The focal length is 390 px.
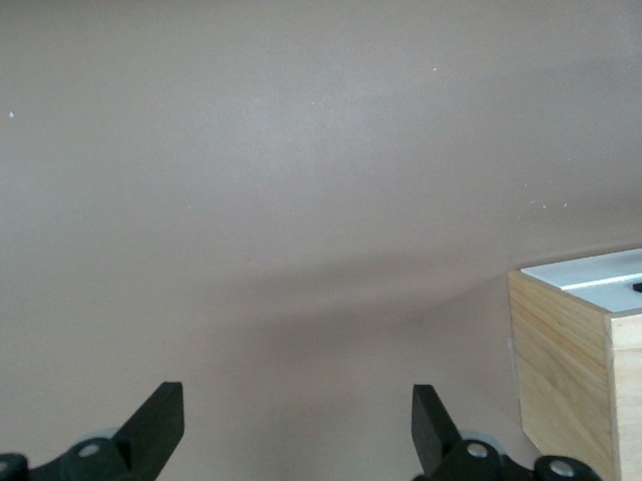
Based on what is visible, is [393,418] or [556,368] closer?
[556,368]

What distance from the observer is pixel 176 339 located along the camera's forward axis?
1.870ft

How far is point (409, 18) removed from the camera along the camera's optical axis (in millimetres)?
498

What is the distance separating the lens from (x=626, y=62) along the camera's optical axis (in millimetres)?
508

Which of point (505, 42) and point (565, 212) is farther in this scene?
point (565, 212)

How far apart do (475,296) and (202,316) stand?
39.8cm

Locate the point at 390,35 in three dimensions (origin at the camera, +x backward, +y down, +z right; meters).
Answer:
(-0.501, -0.272, 0.086)

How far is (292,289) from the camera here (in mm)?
557

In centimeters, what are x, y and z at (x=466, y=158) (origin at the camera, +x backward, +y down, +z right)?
(-52.7, -11.7, 19.4)

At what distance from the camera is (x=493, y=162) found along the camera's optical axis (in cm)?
52.8

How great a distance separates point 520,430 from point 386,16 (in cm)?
63.0

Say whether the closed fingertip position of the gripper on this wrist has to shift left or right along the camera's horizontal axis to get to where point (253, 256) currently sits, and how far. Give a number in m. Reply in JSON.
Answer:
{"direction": "left", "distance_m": 0.089}

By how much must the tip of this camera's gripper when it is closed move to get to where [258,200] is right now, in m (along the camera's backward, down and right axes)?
(-0.371, -0.123, -0.080)

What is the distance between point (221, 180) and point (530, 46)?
44.6 cm

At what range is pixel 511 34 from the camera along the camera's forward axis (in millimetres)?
501

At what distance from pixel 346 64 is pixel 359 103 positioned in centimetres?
5.2

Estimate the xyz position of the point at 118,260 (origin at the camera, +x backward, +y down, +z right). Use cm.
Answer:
(-54.9, 2.2, -29.1)

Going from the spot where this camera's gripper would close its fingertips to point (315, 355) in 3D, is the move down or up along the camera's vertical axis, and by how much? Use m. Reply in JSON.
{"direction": "down", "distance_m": 0.101}

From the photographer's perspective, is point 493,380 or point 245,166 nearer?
point 245,166

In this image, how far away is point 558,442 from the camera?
487mm

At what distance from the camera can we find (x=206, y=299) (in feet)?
1.84

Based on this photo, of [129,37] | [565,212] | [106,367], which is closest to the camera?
[129,37]

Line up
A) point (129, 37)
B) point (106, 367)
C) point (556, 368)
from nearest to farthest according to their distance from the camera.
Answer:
point (556, 368) < point (129, 37) < point (106, 367)

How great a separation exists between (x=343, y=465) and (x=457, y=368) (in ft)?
0.77

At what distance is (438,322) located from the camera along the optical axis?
1.857 feet

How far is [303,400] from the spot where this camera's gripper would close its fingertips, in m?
0.46

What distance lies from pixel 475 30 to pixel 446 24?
0.128 ft
